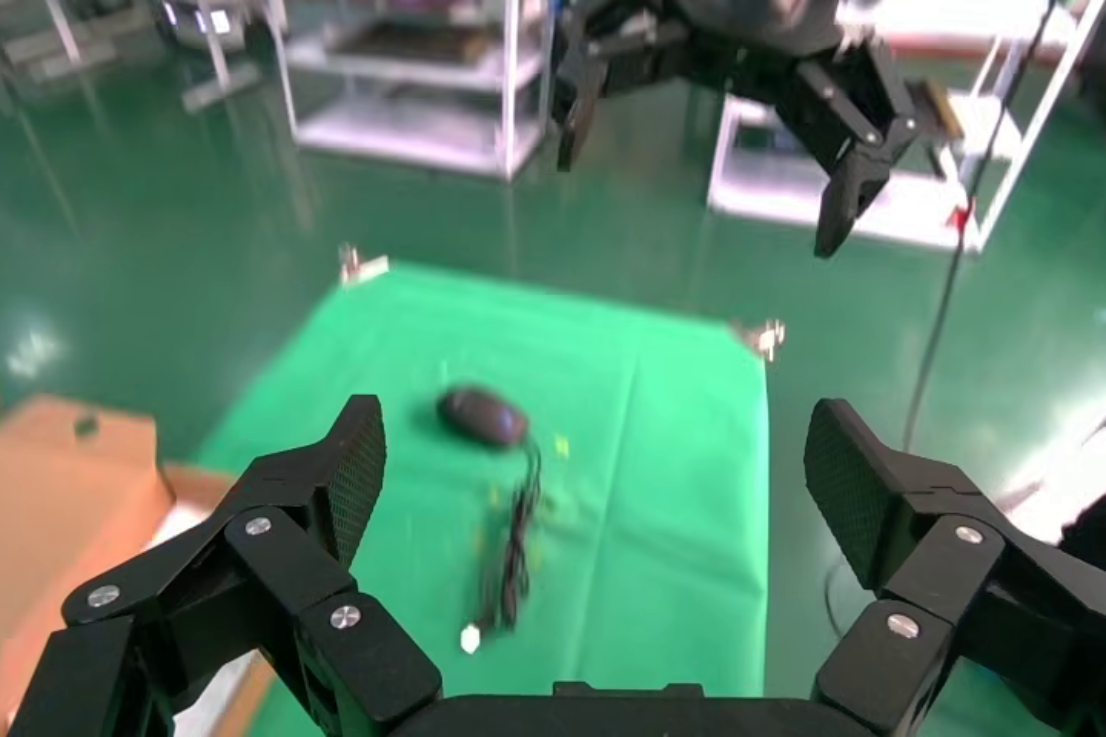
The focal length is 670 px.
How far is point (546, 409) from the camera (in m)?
0.788
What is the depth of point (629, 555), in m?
0.644
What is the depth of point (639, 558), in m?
0.643
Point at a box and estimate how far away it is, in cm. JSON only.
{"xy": [8, 525], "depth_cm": 58.8}
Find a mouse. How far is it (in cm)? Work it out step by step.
Location: (478, 413)
Edge pixels: (473, 439), (494, 391)
Span in pixels = √((494 − 473)² + (439 − 391)²) = 52 px
Physical span ≈ 5.8 cm
Depth = focal length × physical span ÷ span in pixels = 670 × 5.8 ÷ 52 = 74.7 cm
